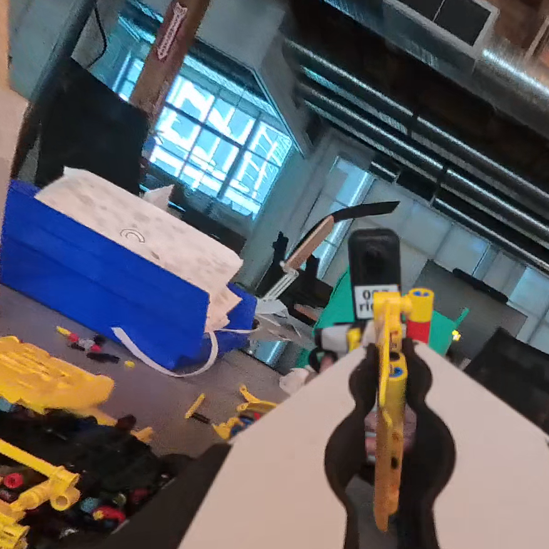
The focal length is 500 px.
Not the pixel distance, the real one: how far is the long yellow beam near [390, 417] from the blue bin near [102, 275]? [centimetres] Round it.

That's roughly 54 cm.

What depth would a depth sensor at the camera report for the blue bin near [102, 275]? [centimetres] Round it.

The camera is 63 cm from the blue bin near [102, 275].

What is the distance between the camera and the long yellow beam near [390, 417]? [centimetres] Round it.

It's roughly 13 cm from the lens.

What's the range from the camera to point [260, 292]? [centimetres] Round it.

Around 343 cm.

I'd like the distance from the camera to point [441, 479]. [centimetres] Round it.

Roughly 9 cm.

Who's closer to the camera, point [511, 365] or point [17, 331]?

Point [17, 331].

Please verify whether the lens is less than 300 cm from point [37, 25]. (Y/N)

N.

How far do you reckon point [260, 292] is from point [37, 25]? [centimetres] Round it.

343 cm

